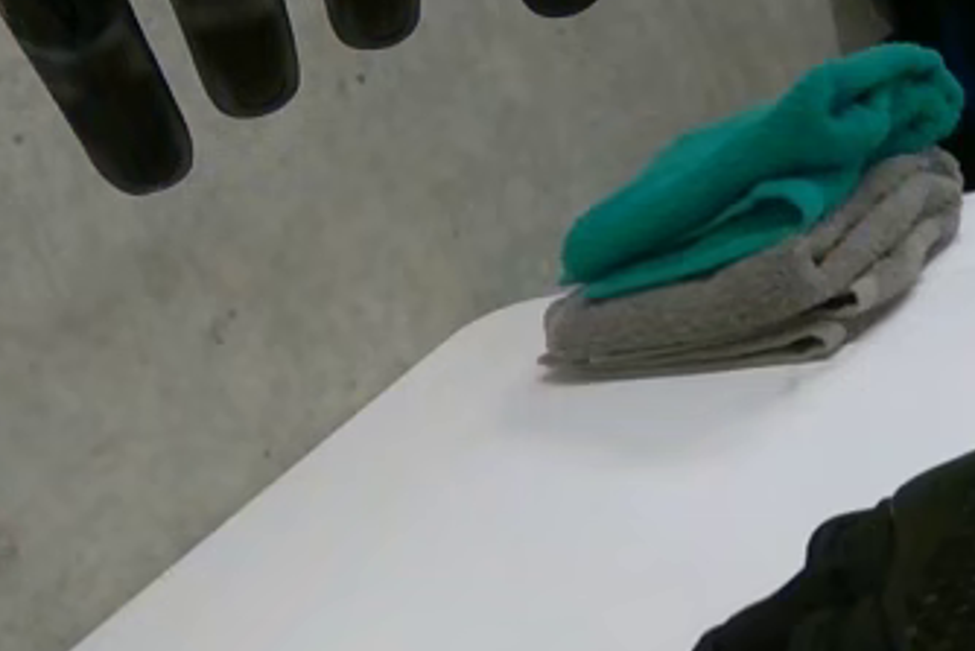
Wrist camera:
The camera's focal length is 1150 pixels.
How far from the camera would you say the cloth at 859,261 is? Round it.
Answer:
Approximately 57 cm
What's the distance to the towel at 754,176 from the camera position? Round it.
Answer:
Approximately 57 cm
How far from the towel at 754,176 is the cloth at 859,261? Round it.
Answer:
Approximately 7 cm
